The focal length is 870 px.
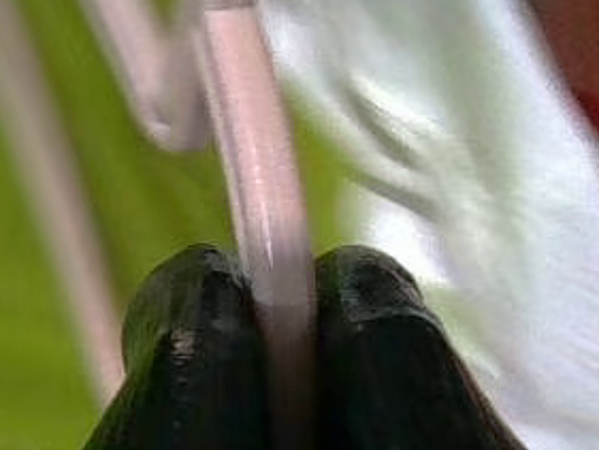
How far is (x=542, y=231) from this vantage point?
0.549 metres

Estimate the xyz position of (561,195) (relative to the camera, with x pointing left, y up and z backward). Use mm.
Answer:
(-157, 18, -540)

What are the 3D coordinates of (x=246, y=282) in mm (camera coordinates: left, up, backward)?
(5, -6, -82)

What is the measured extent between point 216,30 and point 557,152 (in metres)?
0.475

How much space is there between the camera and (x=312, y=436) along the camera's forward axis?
7.7cm

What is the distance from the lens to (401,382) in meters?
0.069

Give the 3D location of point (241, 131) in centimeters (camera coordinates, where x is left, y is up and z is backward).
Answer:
(0.6, 0.9, -8.3)

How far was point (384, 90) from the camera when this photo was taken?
21.70 inches

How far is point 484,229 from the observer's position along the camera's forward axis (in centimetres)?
55.9

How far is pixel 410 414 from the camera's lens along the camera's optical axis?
0.066m

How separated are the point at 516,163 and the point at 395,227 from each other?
121 millimetres

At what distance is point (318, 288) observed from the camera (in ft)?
0.276

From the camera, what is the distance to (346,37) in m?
0.546

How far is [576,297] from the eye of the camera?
0.582m

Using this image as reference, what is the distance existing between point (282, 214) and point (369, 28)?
46.6cm

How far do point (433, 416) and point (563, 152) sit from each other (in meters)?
0.491
